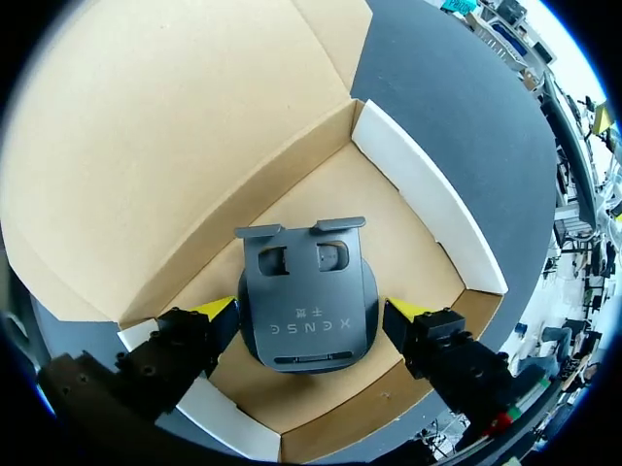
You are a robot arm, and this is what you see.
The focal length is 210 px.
Query: So how far away from us is the folded cardboard box seen at [428, 194] in this picture (centimetres)?
Result: Roughly 9.4cm.
Query: So how far away from us is the surface at [288, 386] in this picture (centimetres)?
Result: Roughly 10.3cm.
Query: So how far away from us is the metal phone stand seen at [309, 277] in this picture (centimetres)?
Result: Roughly 9.3cm.
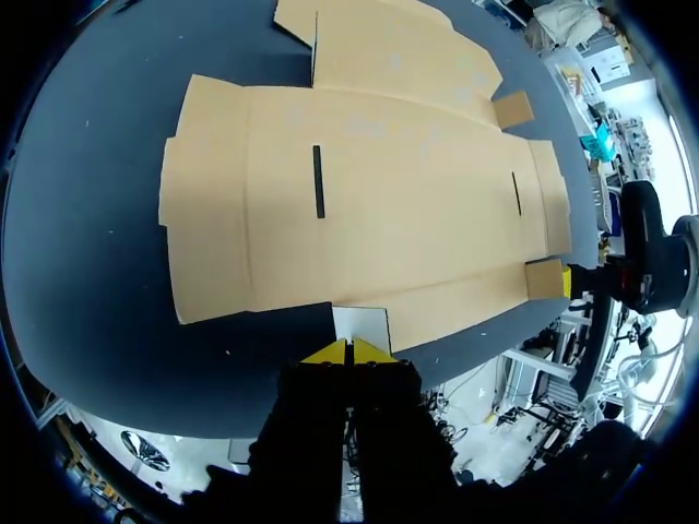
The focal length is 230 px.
Query: So how far away from us is the flat box seen at [359, 207] in this picture (centimetres)?
Result: Roughly 13.1cm.
Query: So how far away from us is the surface at [284, 306] in this picture (centimetres)?
Result: Roughly 11.9cm.
Query: So how far away from us is the surface at [451, 263] in this picture (centimetres)?
Result: Roughly 15.1cm.
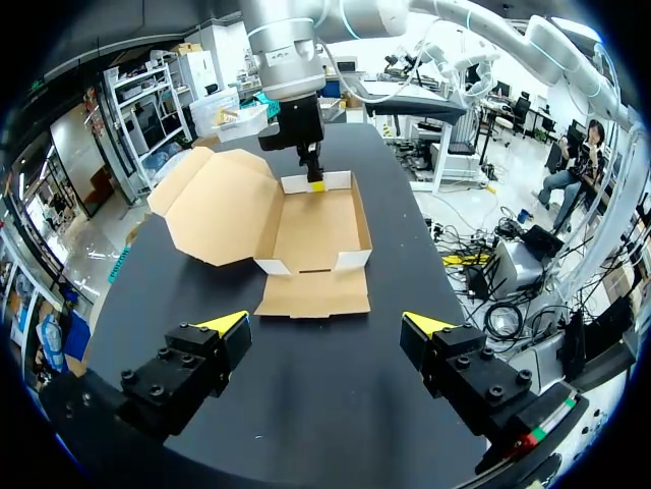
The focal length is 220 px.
Query: So how far away from us is the box seen at [315, 229] in this picture (centimetres)?
Result: Roughly 34.7cm.
Query: So how far away from us is the surface at [395, 246] in this picture (centimetres)?
Result: Roughly 31.0cm.
Query: So how far away from us is the surface at [290, 200] in this picture (centimetres)?
Result: Roughly 41.0cm.
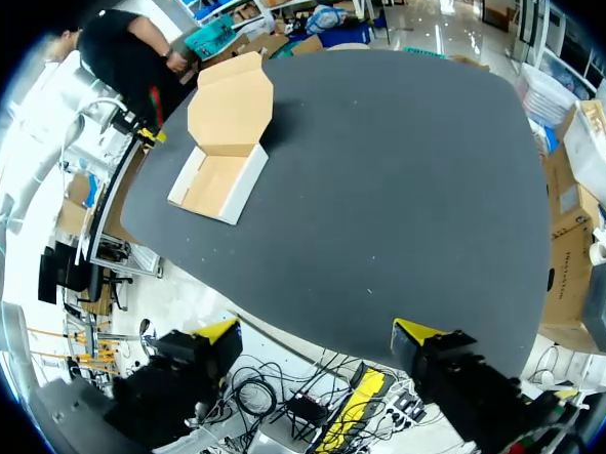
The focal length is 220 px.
Query: So how far away from us is the box seen at [224, 148] in this picture (centimetres)?
Result: Roughly 40.5cm.
Query: So how far away from us is the surface at [267, 119] in this picture (centimetres)?
Result: Roughly 33.0cm.
Query: So how far away from us is the surface at [453, 228] in this picture (centimetres)?
Result: Roughly 23.9cm.
